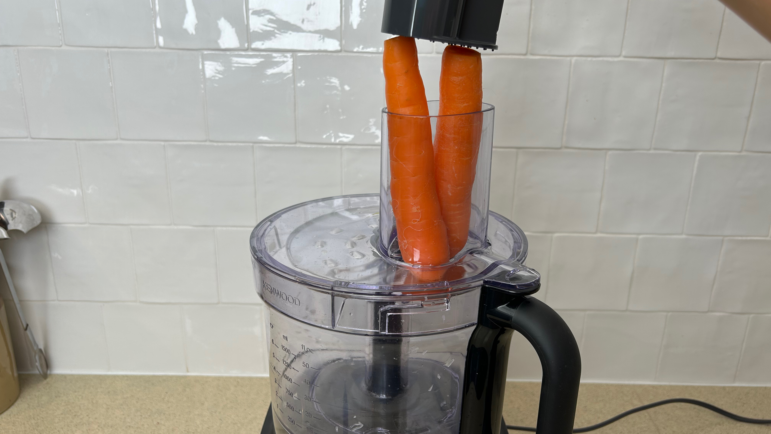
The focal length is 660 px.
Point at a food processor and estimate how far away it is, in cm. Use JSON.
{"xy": [402, 319], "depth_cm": 45.9}
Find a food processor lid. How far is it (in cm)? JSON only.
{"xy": [360, 259], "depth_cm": 49.1}
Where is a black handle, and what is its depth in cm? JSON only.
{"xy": [497, 357], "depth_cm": 46.0}
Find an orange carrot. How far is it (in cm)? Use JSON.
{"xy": [412, 158], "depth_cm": 46.1}
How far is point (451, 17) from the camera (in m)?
0.424
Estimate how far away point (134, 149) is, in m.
0.728
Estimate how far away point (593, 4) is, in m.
0.672
